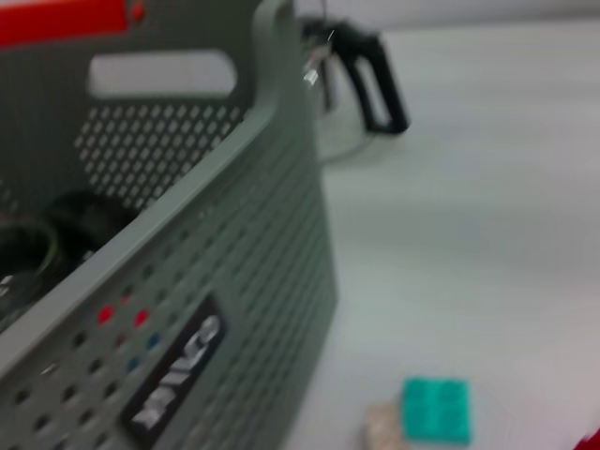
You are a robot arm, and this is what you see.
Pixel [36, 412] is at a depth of 14 centimeters.
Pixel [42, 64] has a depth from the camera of 38 centimeters.
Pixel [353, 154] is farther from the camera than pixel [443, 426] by 27 centimeters.
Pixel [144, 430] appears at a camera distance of 18 centimeters.
